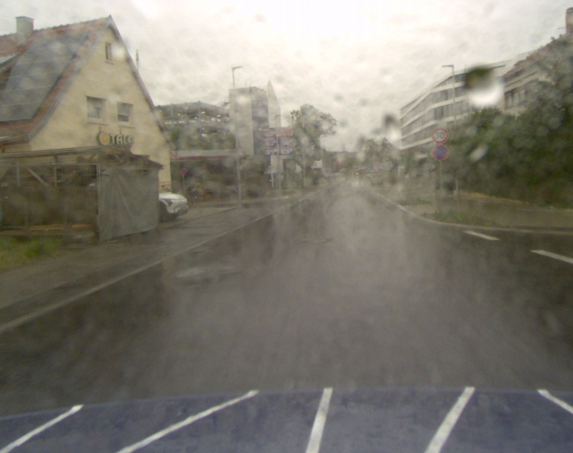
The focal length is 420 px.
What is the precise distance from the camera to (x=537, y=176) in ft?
45.2

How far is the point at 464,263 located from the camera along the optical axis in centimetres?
762

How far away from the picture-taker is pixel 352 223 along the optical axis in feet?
49.4

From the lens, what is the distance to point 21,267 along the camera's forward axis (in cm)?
910

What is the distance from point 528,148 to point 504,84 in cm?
1339

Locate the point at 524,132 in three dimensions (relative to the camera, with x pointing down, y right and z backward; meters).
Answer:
(-3.28, 8.39, -13.62)

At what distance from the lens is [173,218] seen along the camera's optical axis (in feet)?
53.7

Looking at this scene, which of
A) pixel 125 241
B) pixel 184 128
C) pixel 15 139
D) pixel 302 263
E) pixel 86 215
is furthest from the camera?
pixel 184 128

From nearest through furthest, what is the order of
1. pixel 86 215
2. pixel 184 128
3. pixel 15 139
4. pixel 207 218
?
pixel 86 215 < pixel 15 139 < pixel 207 218 < pixel 184 128

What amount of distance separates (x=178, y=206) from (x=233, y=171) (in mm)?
50994

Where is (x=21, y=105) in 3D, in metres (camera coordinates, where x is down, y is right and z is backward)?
(-4.89, -10.41, -17.46)

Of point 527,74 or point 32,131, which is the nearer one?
point 32,131

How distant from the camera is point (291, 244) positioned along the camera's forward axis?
11082 millimetres

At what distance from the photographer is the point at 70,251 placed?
10776mm

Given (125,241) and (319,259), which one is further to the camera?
(125,241)

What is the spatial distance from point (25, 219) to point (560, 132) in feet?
49.9

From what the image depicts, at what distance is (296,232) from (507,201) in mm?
9794

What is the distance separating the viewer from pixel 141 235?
1315 cm

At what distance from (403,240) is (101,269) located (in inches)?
270

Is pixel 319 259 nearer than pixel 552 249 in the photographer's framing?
Yes

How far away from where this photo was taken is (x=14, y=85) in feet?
60.2

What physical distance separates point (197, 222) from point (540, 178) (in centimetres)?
1304

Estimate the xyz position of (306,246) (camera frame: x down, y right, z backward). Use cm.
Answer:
(47, 57, -1039)
